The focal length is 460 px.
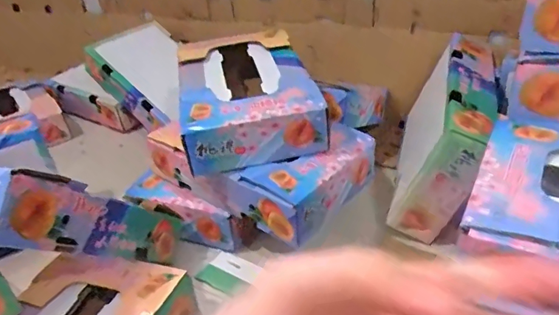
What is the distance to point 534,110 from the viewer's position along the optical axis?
2.166 ft

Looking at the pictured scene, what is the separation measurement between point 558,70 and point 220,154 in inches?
20.46

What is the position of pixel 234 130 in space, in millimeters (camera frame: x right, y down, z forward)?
(-78, -47, 798)

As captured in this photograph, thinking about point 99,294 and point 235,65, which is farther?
point 235,65

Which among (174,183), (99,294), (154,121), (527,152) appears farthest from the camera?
(154,121)

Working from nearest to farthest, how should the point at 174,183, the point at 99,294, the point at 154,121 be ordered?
the point at 99,294 < the point at 174,183 < the point at 154,121

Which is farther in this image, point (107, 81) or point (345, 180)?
point (107, 81)

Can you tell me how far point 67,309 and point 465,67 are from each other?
833 mm

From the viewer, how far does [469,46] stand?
3.228 feet

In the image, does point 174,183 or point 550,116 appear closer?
point 550,116

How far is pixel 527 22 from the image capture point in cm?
62.3

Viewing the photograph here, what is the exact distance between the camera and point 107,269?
0.75 metres

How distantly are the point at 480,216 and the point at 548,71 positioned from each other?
0.849 feet

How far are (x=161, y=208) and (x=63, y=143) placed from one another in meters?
0.55

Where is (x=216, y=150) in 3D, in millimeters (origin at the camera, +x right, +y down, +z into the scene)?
(-108, -12, 795)

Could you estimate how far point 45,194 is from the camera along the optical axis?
0.61 m

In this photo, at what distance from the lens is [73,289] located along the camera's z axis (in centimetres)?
74.7

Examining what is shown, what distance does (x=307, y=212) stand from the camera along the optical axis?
79.1cm

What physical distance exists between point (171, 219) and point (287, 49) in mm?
419

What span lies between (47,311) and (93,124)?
738 mm

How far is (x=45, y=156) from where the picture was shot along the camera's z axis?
94.5 cm

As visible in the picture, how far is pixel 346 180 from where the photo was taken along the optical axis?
2.734 feet

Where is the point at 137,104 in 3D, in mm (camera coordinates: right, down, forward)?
(-385, -144, 1253)
